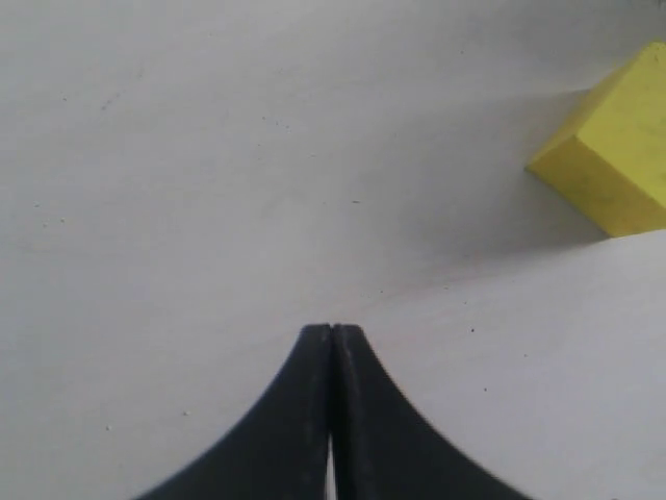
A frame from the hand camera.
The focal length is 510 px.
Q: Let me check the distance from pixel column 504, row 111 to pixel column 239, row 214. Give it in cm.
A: My estimate is 16.0 centimetres.
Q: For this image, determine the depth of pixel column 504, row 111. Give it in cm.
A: It's about 29.1 centimetres away.
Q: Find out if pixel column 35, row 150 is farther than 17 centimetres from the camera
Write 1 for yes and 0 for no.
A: 1
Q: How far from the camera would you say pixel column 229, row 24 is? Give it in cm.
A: Pixel column 229, row 24 sits about 30.0 centimetres away.
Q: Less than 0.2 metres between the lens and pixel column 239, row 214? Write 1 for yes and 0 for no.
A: 0
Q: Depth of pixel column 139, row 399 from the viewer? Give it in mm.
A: Estimated at 272 millimetres.
